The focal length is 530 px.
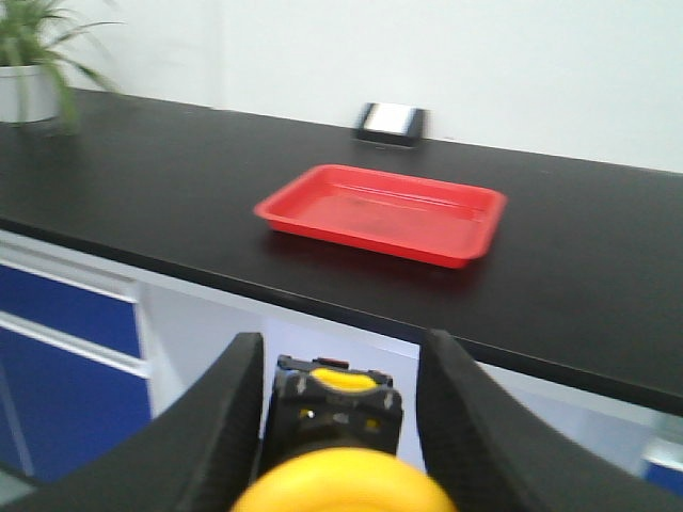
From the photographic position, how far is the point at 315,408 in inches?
8.33

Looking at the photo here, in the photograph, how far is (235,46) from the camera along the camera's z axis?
138.5 centimetres

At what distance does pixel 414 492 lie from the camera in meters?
0.083

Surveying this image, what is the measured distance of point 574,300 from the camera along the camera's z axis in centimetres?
65.0

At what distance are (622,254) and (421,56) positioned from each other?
66.1 centimetres

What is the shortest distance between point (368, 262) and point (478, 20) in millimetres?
689

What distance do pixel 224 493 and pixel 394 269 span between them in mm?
627

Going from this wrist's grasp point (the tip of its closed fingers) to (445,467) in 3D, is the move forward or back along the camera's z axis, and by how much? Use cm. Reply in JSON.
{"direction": "back", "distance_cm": 2.3}

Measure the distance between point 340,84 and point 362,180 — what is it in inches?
17.86

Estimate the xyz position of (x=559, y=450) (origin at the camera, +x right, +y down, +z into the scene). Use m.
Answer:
(0.030, 0.029, 0.073)

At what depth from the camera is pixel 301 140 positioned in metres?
1.227

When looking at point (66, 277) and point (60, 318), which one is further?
point (60, 318)

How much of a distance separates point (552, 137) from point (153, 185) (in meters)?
0.837

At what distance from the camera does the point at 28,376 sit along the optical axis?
1015 millimetres

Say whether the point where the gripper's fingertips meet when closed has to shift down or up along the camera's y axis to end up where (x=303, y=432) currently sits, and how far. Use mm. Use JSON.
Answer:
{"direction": "down", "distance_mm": 58}

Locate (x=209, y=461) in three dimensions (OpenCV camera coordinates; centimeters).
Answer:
(-1.8, 3.0, 7.2)

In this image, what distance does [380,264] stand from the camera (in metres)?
0.717

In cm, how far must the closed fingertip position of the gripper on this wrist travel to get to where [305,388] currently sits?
12.7

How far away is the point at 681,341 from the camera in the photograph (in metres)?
0.583

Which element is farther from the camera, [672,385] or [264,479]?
[672,385]

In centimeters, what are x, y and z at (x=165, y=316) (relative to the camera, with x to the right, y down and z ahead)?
(-27.4, 12.0, 83.4)

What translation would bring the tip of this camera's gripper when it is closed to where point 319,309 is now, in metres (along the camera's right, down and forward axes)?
(-0.023, 0.046, 0.458)

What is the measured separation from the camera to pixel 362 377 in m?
0.162

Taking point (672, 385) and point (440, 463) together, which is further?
point (672, 385)

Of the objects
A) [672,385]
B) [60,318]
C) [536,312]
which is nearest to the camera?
[672,385]

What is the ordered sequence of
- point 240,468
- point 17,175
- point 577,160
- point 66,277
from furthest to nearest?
point 577,160
point 17,175
point 66,277
point 240,468

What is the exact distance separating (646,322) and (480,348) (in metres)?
0.206
